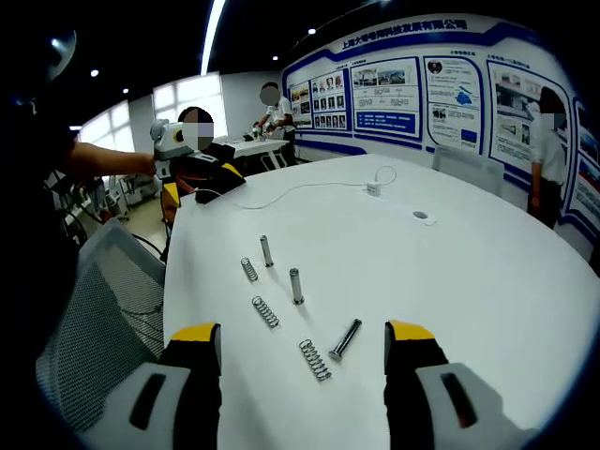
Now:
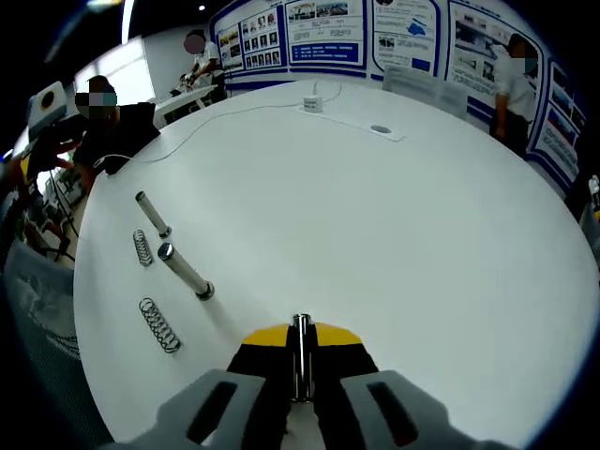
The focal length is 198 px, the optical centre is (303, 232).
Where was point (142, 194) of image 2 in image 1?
[264, 237]
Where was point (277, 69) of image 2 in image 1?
[343, 133]
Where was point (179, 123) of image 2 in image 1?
[262, 177]
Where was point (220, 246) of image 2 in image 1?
[309, 279]
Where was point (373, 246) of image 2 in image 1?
[396, 292]
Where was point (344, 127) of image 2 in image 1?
[394, 212]
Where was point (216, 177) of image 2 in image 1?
[304, 237]
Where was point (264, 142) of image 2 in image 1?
[338, 218]
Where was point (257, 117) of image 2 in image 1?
[331, 192]
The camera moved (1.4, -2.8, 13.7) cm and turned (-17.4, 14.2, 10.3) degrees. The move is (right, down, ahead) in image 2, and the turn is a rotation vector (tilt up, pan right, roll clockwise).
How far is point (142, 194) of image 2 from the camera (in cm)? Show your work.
In image 1: (264, 237)
Lens distortion: too large to triangulate
Depth ~ 13.9 cm
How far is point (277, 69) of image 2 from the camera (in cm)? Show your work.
In image 1: (343, 133)
Lens distortion: too large to triangulate
Depth ~ 220.8 cm
